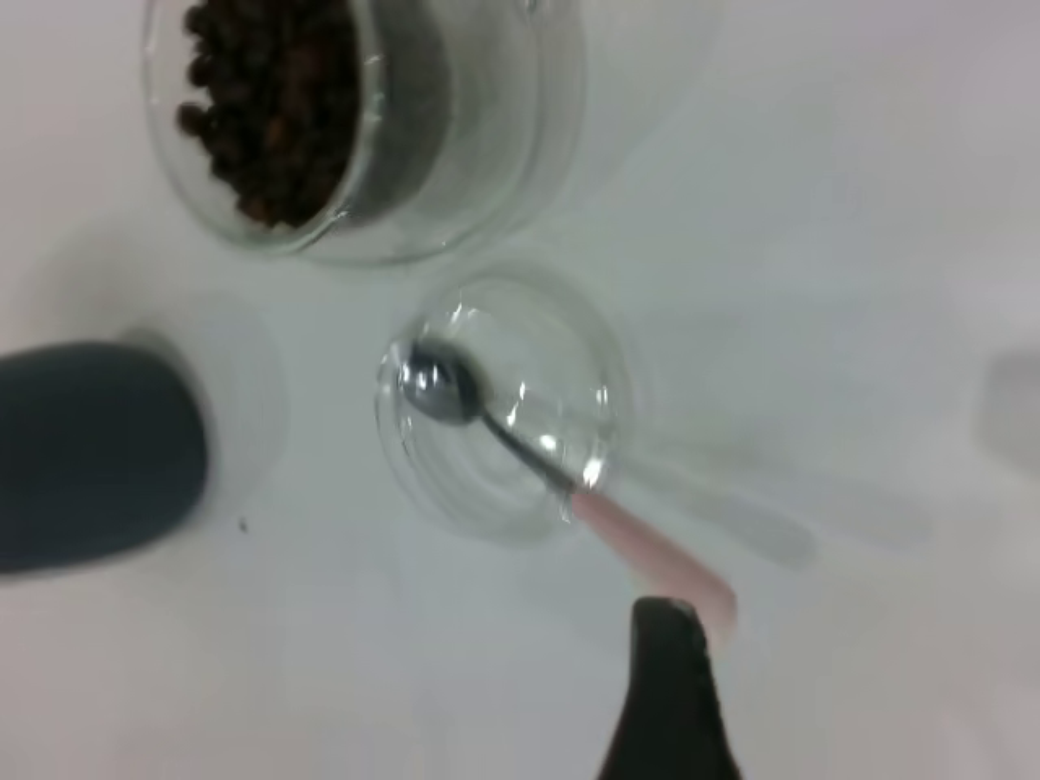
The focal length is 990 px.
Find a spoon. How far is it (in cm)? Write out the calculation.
Location: (442, 382)
Edge pixels: (409, 356), (735, 617)
Size in pixels = √((735 - 409)² + (617 - 356)²) = 418 px
Actual size ≈ 13.6 cm
Distance = focal length × actual size / size in pixels = 990 × 13.6 / 418 = 32.2 cm
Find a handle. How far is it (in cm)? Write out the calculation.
Location: (673, 572)
Edge pixels: (593, 494), (732, 629)
Size in pixels = √((732 - 593)² + (629 - 494)²) = 194 px
Actual size ≈ 5.6 cm
Distance = focal length × actual size / size in pixels = 990 × 5.6 / 194 = 28.6 cm
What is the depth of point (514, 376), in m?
0.31
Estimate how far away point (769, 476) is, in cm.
27.0
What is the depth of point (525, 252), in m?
0.30
